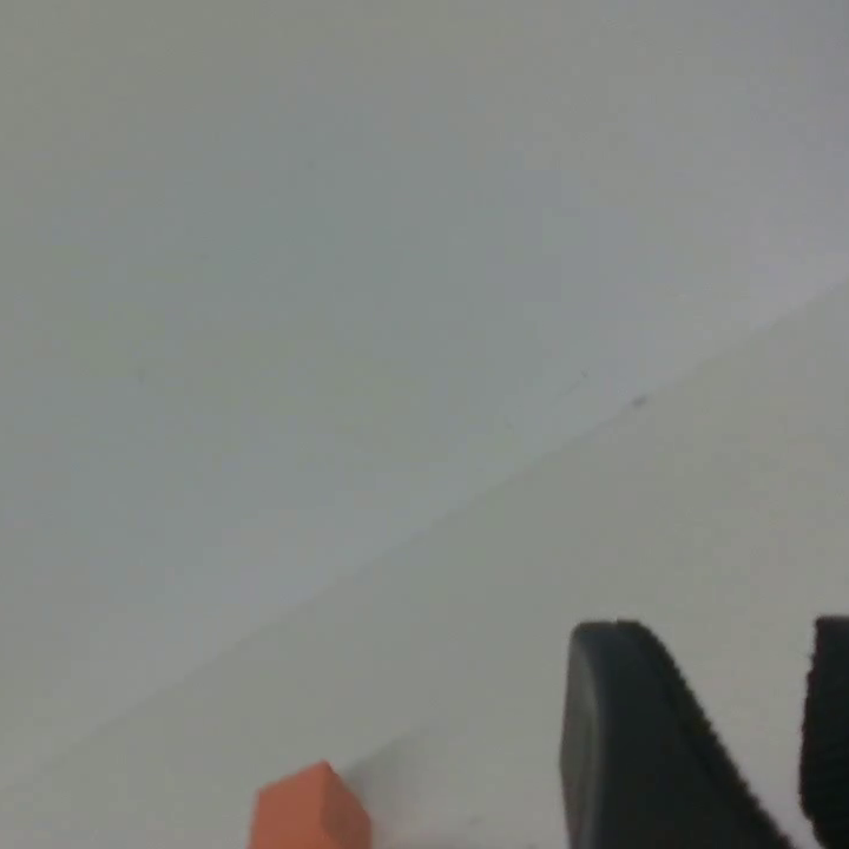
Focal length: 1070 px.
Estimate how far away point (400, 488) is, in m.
0.596
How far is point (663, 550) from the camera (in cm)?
47.6
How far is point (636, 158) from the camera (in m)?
0.522
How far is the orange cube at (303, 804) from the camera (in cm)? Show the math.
Actual span ≈ 4.4 cm
Edge pixels: (255, 804), (362, 804)
Span in pixels = 362 - 255 = 107 px
Depth = focal length · actual span / span in pixels = 1070 · 4.4 / 107 = 44.0 cm
